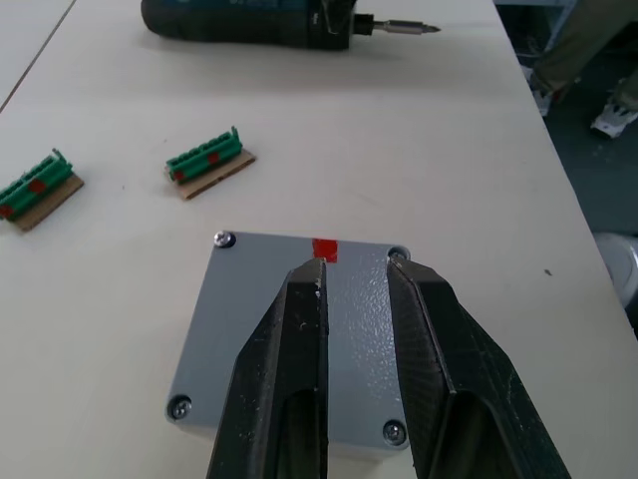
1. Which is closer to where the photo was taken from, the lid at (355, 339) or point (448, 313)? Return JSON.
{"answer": "point (448, 313)"}
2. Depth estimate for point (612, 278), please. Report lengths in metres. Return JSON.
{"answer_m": 0.206}
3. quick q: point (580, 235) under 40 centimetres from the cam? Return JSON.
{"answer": true}
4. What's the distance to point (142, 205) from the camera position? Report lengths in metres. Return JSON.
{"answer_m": 0.235}
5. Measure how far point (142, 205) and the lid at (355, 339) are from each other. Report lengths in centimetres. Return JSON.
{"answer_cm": 16.7}
